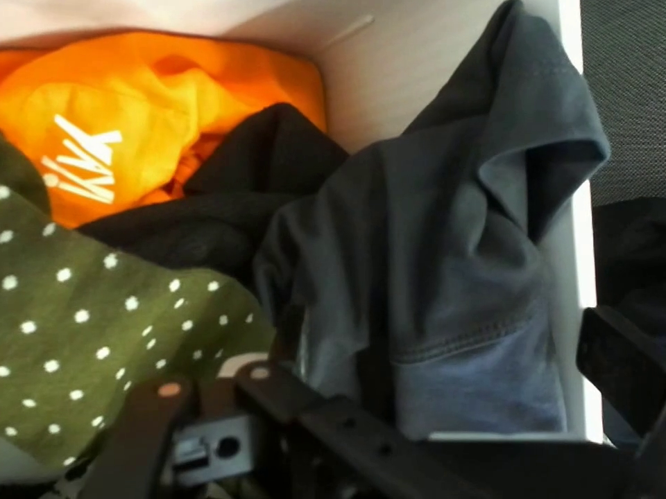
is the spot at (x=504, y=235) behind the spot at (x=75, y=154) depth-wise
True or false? false
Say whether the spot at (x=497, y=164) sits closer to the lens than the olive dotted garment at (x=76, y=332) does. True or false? true
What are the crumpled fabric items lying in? They are lying in a white box.
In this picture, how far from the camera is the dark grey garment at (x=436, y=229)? Approximately 14.5 centimetres.
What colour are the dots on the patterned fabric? White
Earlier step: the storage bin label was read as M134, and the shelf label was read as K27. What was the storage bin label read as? The storage bin label was read as M134.
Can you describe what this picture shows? A close view from above of a white box holding several crumpled fabric items, including an orange one, dark ones and a dotted green one, with a dark gripper at the bottom edge.
